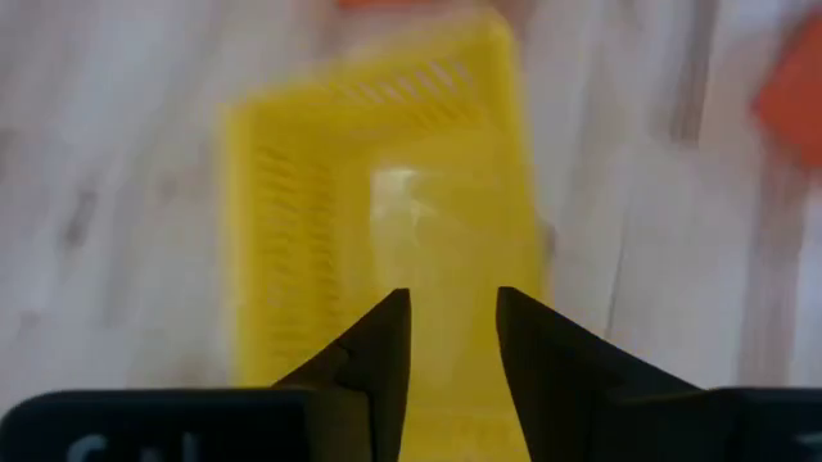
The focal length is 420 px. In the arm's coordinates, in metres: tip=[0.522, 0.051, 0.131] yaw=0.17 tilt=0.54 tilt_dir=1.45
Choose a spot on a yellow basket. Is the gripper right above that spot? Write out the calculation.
Yellow basket: at (378, 162)
Where the gripper would land: (395, 307)
Gap right in the image ≈ -0.013 m
Gap up in the image ≈ 0.075 m
Image right, in the arm's axes = (cos(yaw), sin(yaw)) = (cos(0.17), sin(0.17)) = (0.986, 0.169)
Image up, in the arm's axes = (-sin(yaw), cos(yaw)) = (-0.169, 0.986)
Move = gap right × image right + gap up × image up = -0.013 × (0.986, 0.169) + 0.075 × (-0.169, 0.986) = (-0.025, 0.072) m
Goal = tip + move = (0.522, 0.051) + (-0.025, 0.072) = (0.497, 0.123) m
Length of the move = √((-0.025)² + 0.072²) = 0.076 m
Lined up (within 0.02 m)? 0.076 ≥ 0.02, so no
